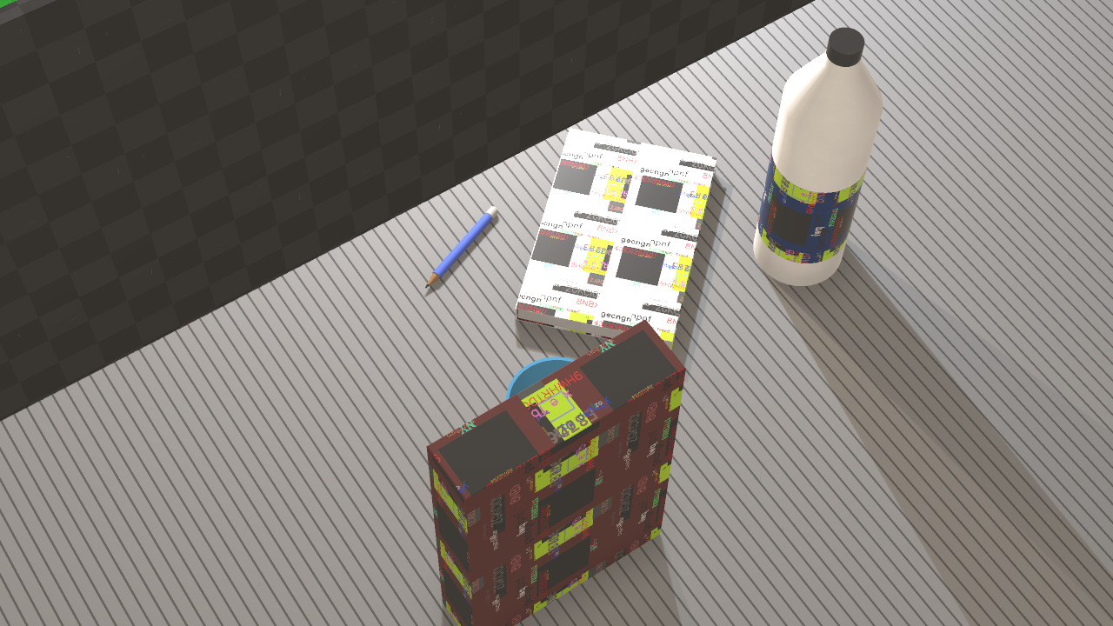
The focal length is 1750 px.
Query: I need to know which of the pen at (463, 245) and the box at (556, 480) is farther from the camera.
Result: pen
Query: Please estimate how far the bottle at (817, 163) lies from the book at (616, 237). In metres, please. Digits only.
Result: 0.25
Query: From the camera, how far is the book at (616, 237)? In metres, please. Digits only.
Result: 1.71
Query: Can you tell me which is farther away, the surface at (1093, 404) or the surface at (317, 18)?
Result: surface at (317, 18)
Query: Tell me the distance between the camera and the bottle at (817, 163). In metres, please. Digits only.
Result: 1.54
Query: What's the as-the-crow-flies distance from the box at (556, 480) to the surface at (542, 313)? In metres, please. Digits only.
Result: 0.36
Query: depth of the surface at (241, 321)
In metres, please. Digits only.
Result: 1.68
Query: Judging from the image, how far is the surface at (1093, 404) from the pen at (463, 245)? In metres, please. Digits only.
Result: 0.62
